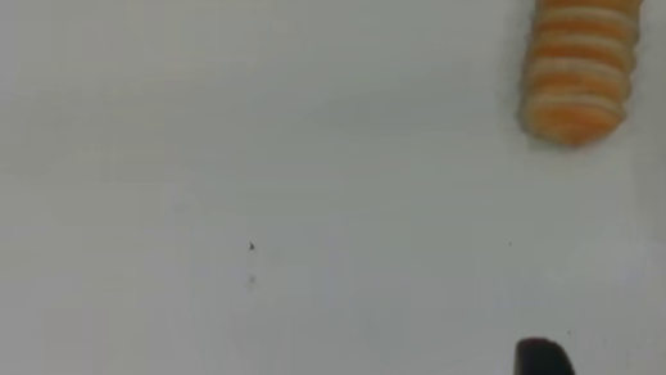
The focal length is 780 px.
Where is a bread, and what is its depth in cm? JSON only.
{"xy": [580, 61], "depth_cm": 46.1}
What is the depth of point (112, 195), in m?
0.475
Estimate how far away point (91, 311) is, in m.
0.454
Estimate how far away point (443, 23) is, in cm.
51.1
